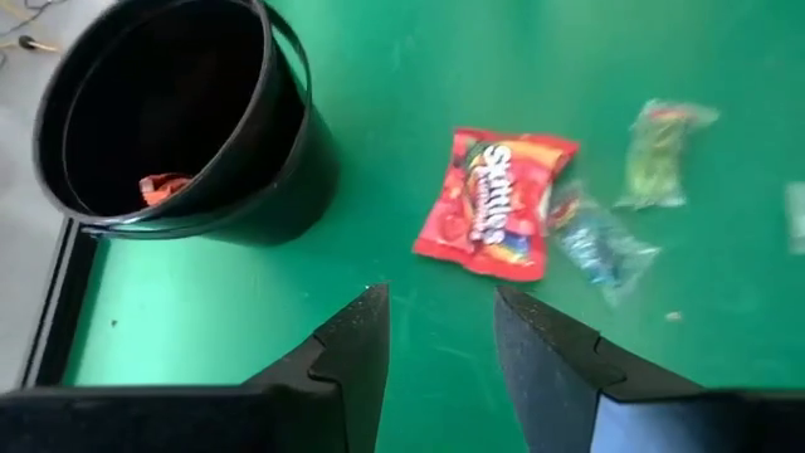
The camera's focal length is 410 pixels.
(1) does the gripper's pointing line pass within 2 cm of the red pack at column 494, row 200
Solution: No
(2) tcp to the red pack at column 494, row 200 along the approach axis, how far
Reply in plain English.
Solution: 13.8 cm in the pointing direction.
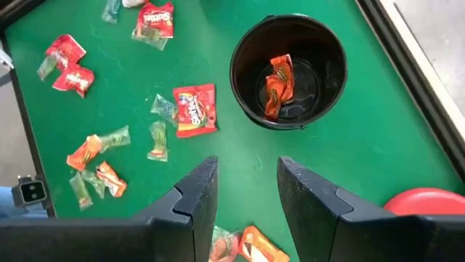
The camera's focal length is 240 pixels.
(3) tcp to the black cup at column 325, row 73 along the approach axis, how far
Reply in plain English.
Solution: 27.9 cm in the pointing direction.
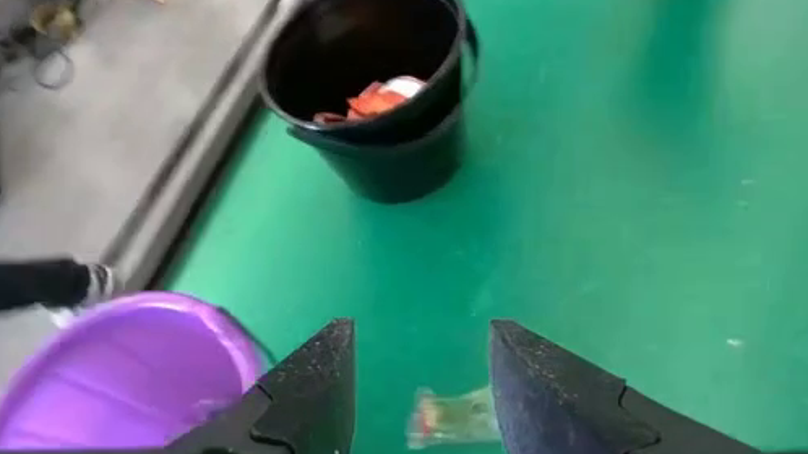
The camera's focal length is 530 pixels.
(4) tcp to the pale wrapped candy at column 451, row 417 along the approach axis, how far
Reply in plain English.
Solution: 17.8 cm in the pointing direction.
